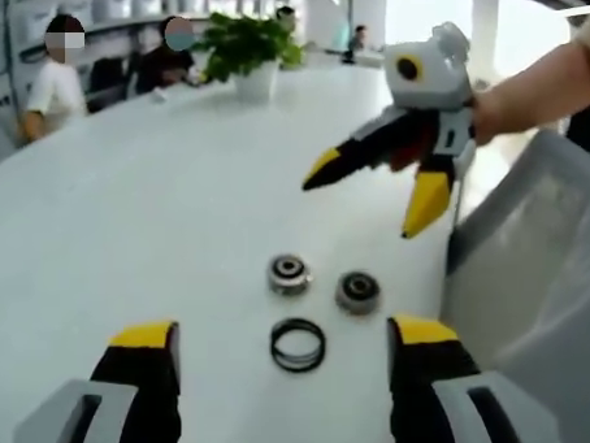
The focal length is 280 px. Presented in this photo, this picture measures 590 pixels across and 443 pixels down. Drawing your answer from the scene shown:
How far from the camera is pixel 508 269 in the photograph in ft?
0.896

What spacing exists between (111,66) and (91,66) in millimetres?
175

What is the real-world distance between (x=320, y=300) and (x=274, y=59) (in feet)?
2.536

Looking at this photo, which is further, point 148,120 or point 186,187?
point 148,120

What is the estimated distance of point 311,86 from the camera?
1030 millimetres

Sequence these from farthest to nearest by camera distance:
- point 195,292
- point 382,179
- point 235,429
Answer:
point 382,179 → point 195,292 → point 235,429

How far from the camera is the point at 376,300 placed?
23.4 centimetres

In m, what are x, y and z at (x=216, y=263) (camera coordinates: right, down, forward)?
(-0.084, 0.046, 0.286)

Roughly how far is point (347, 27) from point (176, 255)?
2.195 m

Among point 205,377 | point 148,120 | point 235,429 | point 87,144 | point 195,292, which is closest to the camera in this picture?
point 235,429

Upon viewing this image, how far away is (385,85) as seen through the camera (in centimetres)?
116.9

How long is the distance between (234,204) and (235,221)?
0.037 meters

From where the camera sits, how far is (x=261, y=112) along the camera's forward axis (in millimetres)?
717

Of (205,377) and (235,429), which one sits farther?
(205,377)

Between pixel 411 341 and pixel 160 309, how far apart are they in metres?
0.227

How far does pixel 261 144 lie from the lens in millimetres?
537

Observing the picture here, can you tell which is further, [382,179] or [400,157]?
[382,179]

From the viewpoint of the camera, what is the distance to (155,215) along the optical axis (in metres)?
0.346

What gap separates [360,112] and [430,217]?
672 millimetres

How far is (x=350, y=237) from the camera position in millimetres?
326

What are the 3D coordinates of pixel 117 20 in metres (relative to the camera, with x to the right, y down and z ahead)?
(-1.345, -1.508, 1.348)

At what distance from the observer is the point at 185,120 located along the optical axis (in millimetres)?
681

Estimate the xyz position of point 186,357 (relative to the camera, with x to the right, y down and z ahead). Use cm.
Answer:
(-8.8, 11.7, 19.9)
